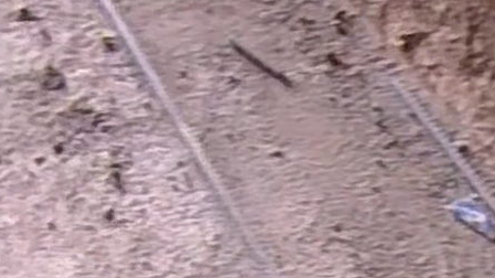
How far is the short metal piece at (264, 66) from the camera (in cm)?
79.7
